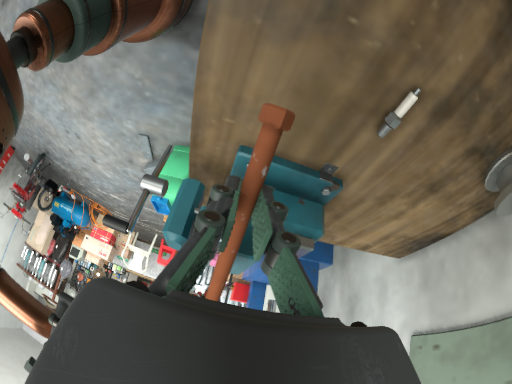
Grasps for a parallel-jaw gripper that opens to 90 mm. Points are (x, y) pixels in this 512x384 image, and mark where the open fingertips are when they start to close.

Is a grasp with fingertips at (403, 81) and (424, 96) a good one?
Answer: Yes

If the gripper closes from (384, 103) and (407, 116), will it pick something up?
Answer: Yes

